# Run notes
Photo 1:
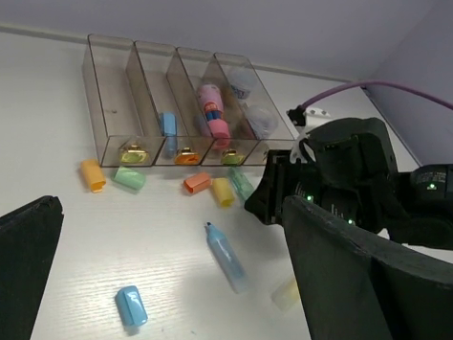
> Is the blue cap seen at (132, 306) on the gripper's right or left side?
Left.
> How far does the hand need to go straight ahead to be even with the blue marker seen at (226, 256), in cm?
13.1 cm.
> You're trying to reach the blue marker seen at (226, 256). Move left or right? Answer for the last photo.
Right.
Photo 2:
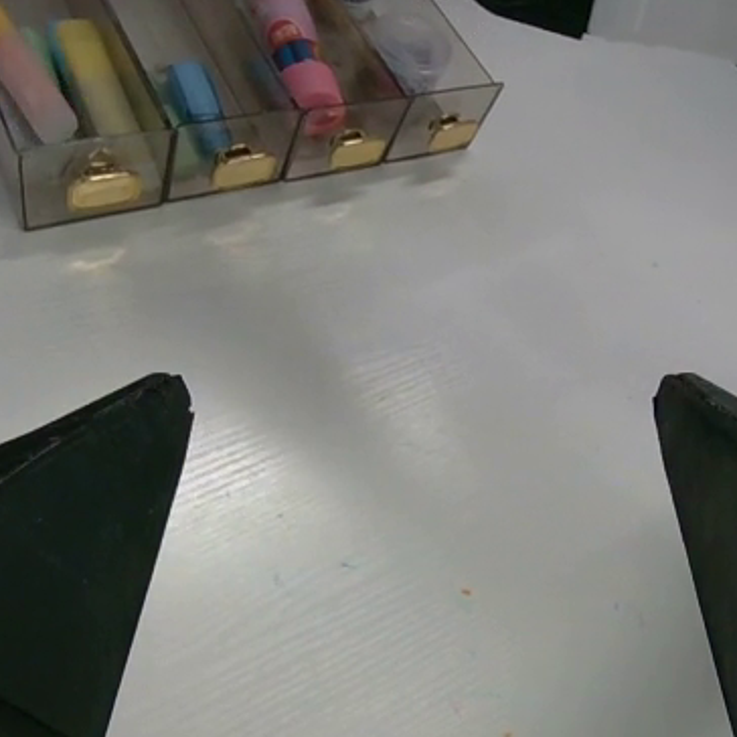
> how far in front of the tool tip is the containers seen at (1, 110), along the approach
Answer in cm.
27.1 cm.
